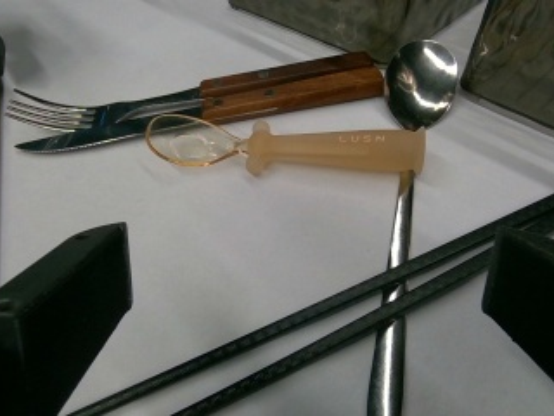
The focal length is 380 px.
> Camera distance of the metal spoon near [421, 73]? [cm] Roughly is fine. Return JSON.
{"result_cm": 19}
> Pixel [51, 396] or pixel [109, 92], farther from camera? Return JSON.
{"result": "pixel [109, 92]"}
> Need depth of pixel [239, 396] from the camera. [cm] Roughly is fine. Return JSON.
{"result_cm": 12}
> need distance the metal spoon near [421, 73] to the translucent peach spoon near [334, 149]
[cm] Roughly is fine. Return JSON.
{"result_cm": 7}
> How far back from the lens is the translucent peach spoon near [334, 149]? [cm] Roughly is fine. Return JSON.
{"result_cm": 17}
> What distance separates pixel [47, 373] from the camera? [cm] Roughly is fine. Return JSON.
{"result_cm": 6}
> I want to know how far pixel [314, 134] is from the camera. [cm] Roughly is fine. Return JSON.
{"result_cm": 17}
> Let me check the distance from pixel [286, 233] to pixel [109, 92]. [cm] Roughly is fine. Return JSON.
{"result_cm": 16}
